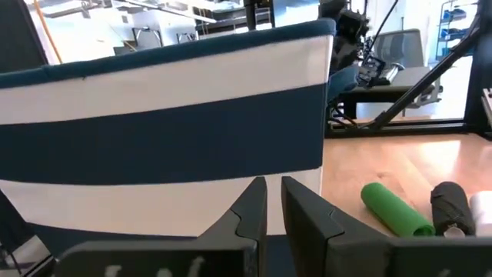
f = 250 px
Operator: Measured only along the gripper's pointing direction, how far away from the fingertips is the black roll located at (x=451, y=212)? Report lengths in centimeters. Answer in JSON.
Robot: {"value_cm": 15.4}
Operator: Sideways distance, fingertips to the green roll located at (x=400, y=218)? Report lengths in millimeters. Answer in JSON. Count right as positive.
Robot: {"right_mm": 184}
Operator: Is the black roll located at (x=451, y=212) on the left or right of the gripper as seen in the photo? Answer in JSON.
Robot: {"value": "right"}
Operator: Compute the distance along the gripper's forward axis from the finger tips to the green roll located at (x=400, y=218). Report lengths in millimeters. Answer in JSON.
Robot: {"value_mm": 166}
